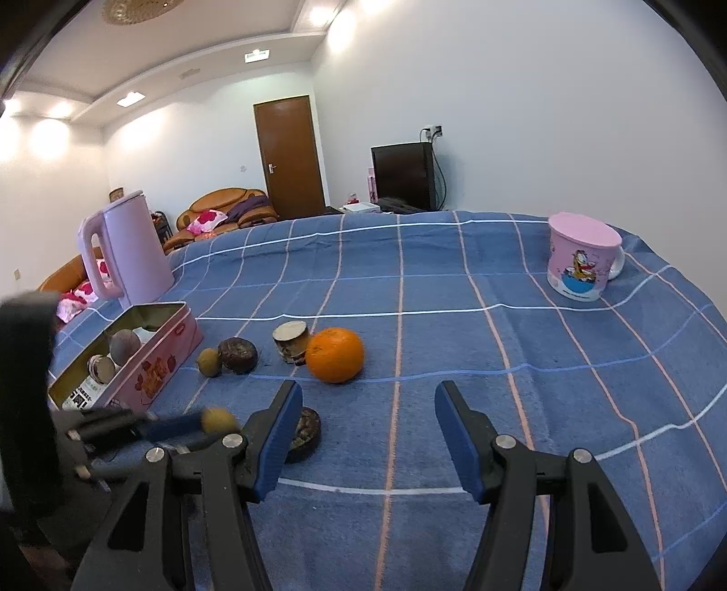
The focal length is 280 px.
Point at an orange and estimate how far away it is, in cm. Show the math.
Location: (334, 352)
Edge pixels: (306, 355), (364, 355)
Span in the image = 364 - 306 = 58 px
Physical span ≈ 4.4 cm
Distance from the camera = focal length × physical span / span in the image = 280 × 4.4 / 58 = 21.2 cm
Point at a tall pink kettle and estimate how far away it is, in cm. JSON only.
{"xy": [140, 272], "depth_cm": 39.0}
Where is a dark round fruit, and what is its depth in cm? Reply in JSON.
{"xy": [238, 353], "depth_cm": 22.6}
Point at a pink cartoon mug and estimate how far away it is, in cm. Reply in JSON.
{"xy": [586, 253], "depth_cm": 23.0}
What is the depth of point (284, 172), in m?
3.726
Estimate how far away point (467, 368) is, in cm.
20.4
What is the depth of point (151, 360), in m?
0.213
